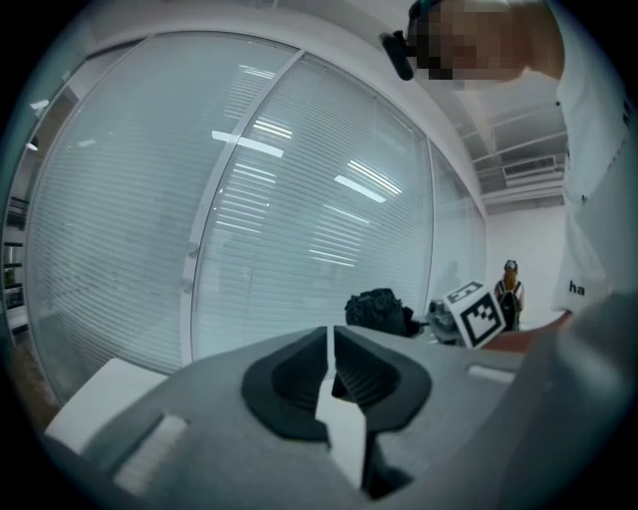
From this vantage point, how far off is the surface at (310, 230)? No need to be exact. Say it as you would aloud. twenty inches
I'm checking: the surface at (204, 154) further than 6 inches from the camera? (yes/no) yes
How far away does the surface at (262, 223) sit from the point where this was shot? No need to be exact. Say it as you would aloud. seventeen inches
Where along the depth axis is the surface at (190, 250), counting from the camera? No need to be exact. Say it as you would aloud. thirteen inches
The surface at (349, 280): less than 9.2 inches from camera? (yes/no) no
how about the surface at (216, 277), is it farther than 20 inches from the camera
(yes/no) no
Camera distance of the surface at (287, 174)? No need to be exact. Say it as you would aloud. nineteen inches
